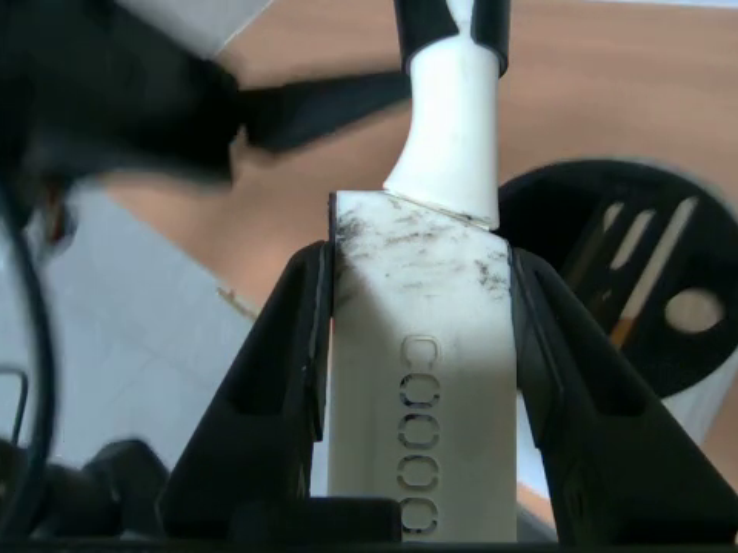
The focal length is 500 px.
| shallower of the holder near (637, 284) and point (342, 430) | Point (342, 430) |
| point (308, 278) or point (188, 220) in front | Point (308, 278) |
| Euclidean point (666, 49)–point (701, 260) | 47cm |
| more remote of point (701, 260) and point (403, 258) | Point (701, 260) |
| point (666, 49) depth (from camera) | 56cm |
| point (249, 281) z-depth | 62cm |
